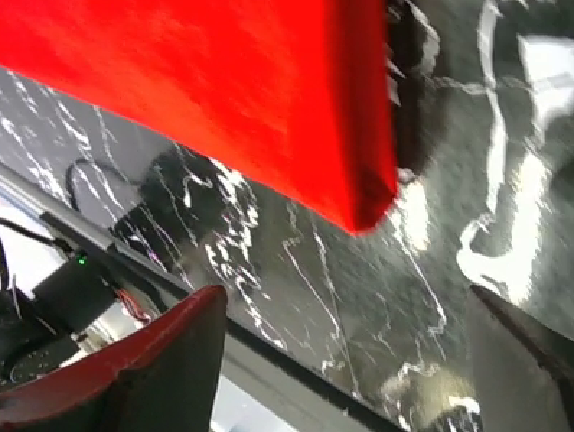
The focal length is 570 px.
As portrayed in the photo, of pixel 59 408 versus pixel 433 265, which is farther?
pixel 433 265

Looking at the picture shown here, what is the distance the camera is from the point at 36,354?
0.53 meters

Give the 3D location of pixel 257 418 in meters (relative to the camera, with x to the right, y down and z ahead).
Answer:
(-0.031, 0.216, 0.609)

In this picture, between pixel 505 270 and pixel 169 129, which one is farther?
pixel 169 129

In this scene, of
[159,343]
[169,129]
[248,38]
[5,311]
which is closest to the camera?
[159,343]

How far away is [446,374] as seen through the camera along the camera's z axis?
241 millimetres

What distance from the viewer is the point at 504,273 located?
6.61 inches

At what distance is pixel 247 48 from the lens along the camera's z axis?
0.15m

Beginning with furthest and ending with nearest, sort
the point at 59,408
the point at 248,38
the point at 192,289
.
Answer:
the point at 192,289 > the point at 248,38 > the point at 59,408

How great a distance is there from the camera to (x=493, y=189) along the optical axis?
0.15m

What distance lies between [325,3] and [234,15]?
3.4cm

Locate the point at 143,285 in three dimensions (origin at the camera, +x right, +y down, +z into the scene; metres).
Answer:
(-0.128, 0.062, 0.525)

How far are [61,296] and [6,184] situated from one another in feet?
0.68

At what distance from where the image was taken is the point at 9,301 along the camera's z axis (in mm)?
540

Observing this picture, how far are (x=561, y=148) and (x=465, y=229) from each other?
0.05m

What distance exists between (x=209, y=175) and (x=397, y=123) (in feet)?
0.44

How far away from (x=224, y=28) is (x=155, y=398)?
99 millimetres

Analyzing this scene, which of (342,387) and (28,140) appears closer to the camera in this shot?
(342,387)

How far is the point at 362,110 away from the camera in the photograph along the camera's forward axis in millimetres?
145

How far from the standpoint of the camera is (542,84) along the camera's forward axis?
11.7cm

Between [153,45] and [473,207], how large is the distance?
0.368 ft

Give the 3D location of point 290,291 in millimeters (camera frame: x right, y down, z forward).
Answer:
(3, 40, 302)

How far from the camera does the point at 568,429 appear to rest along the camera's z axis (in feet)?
0.24
